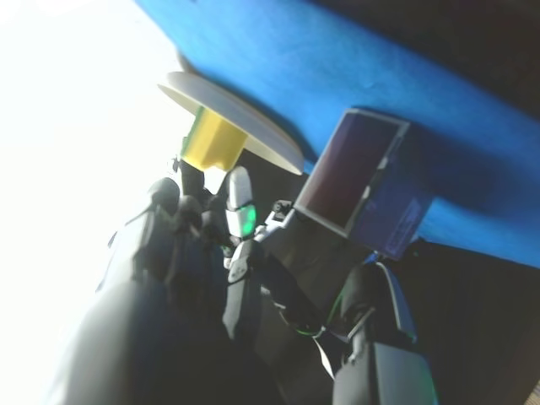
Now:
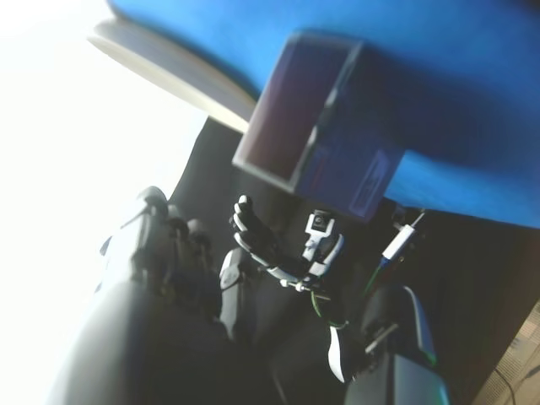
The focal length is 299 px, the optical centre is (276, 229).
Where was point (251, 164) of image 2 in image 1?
[310, 211]
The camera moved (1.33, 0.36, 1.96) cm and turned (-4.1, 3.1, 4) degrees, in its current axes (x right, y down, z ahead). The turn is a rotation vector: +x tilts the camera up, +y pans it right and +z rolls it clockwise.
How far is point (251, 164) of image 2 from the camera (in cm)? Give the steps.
Match in image 1: (310, 211)
Lens distortion: small
Without the rotation = (310, 211) rotated by (4.1, -3.1, -4) degrees = (292, 188)
Disparity in x = 292 − 251 = 41 px
Pixels from centre = 292 − 276 = 16 px
Depth = (focal length × move right − pixels from centre × move ahead) ÷ disparity = (299 × 1.33 − 16 × 1.96) ÷ 41 = (397.67 − 31.36) ÷ 41 = 366.31 ÷ 41 = 8.9 cm
